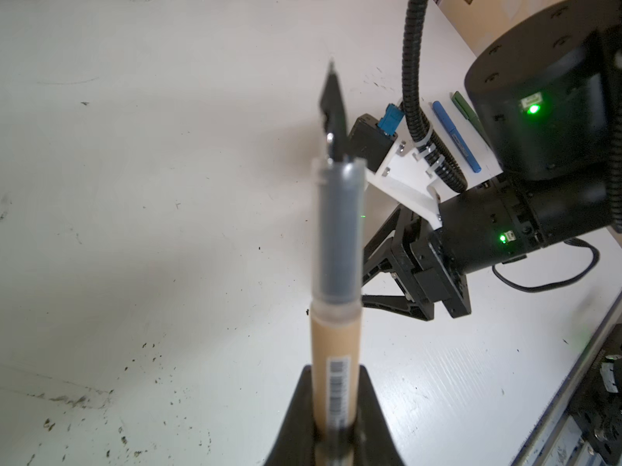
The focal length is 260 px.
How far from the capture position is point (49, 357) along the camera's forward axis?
0.711 ft

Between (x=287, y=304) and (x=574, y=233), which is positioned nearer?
(x=574, y=233)

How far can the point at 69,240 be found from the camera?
247mm

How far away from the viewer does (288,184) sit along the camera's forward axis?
0.318m

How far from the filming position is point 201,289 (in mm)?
256

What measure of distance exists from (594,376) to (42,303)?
0.608 m

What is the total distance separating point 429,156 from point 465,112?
0.372 metres

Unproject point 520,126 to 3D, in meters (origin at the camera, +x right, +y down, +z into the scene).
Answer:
(0.103, -0.049, 0.118)

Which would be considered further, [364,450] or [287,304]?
[287,304]

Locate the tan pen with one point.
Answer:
[336,343]

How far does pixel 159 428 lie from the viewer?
0.702 ft

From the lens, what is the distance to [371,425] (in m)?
0.065

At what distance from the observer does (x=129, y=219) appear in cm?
26.4

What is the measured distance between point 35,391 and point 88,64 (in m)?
0.306

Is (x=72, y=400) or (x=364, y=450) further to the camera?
(x=72, y=400)

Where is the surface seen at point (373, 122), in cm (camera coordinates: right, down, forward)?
(4.6, -7.6, 18.7)

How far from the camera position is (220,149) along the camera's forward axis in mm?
315

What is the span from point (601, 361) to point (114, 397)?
568 mm
